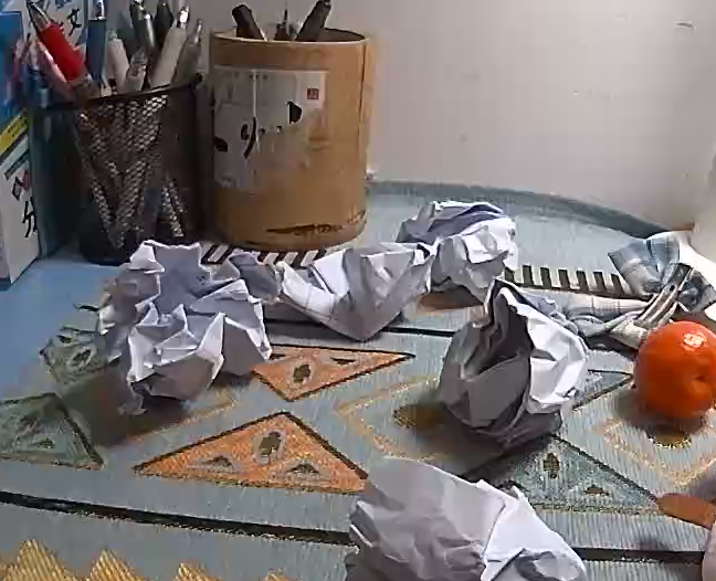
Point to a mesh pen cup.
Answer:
(128, 169)

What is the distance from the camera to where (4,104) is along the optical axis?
317 mm

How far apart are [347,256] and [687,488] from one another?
18.5cm

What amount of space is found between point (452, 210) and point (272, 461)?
0.16 metres

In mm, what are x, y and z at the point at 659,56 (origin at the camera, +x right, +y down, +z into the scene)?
(190, -162, 398)

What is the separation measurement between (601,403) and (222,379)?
15.6cm

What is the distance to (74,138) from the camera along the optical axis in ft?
1.18

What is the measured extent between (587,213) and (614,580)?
12.39 inches

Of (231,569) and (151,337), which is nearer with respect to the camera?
(231,569)

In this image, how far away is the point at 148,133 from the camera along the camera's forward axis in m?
0.37

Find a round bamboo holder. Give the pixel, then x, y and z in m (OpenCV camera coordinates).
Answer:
[288,141], at (-0.037, -0.081, 0.358)

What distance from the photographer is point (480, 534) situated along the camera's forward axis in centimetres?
13.3

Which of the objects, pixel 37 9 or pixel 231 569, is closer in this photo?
pixel 231 569

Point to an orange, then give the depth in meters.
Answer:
[683,370], 0.238 meters

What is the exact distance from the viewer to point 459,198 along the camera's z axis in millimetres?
457

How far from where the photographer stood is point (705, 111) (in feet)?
1.33

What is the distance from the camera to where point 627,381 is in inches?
10.99

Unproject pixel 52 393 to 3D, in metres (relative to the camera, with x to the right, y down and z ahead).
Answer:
(-0.127, 0.038, 0.259)

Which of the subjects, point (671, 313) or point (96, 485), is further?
point (671, 313)

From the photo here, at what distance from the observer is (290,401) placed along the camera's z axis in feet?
0.85
